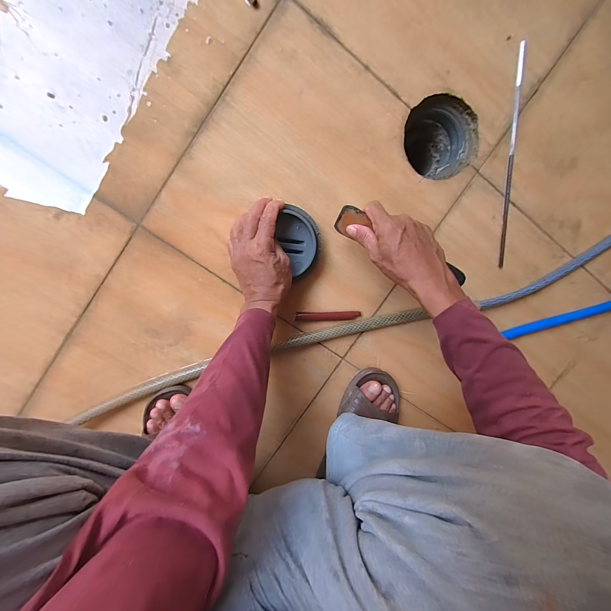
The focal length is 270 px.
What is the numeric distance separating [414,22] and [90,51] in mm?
476

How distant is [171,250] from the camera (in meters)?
0.423

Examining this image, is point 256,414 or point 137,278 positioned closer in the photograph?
point 256,414

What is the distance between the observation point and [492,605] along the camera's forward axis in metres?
0.101

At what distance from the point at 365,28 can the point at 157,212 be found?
425 millimetres

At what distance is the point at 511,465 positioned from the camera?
140 millimetres

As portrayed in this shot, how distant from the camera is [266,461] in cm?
49.7

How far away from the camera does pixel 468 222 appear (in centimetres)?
46.2

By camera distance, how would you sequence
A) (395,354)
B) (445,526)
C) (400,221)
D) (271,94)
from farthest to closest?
(395,354) > (271,94) > (400,221) > (445,526)

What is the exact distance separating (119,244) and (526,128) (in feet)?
2.289

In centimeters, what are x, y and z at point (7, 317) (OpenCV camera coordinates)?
(-46.5, 1.9, 41.5)

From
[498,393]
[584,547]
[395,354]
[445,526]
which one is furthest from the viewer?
[395,354]

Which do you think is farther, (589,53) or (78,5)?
(589,53)

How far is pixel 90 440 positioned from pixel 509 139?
73.5 cm

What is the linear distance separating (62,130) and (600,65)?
0.857 metres

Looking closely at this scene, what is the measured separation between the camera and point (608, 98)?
1.499 ft

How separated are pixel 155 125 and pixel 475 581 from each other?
56.0 centimetres

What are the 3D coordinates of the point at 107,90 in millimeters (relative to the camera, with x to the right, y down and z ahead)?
(-281, -306, 378)

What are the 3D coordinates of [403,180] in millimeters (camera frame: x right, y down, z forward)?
(163, -208, 442)

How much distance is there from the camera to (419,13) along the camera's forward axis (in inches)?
16.25

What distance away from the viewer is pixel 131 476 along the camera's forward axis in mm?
223

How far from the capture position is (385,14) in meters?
0.407

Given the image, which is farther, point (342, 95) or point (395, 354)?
point (395, 354)
